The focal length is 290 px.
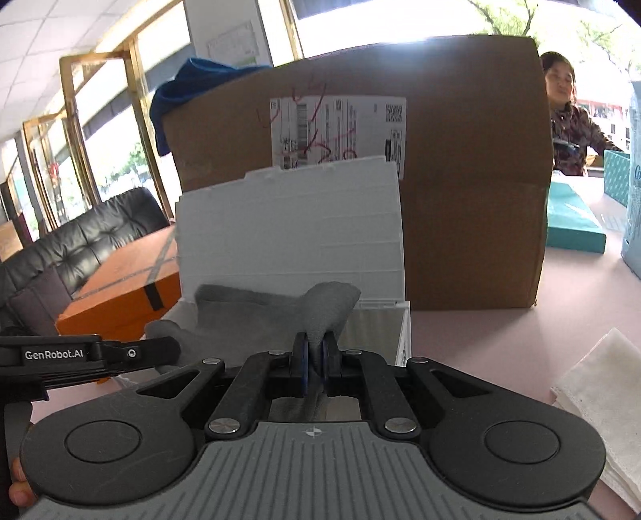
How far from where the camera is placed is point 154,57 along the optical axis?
2019 mm

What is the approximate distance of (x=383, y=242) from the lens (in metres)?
0.20

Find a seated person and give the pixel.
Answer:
(568, 131)

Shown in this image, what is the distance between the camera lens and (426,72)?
201mm

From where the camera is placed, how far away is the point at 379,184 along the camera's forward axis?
0.19 m

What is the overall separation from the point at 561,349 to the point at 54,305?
6.381ft

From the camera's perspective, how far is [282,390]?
9.0cm

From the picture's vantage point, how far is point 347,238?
20.8 cm

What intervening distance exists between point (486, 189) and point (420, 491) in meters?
0.26

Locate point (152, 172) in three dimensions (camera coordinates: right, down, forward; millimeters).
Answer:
(-1540, -928, 2518)

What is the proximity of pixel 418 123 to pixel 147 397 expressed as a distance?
26.3 centimetres

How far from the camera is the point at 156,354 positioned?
171 mm

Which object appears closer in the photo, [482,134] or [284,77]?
[482,134]

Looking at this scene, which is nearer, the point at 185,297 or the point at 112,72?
the point at 185,297

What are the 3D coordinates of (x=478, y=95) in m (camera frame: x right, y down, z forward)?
(0.142, -0.146, 0.193)

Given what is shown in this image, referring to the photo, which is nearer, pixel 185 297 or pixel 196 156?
pixel 185 297

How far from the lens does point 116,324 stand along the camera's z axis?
11.83 inches

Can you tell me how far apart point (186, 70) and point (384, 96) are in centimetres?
23.0
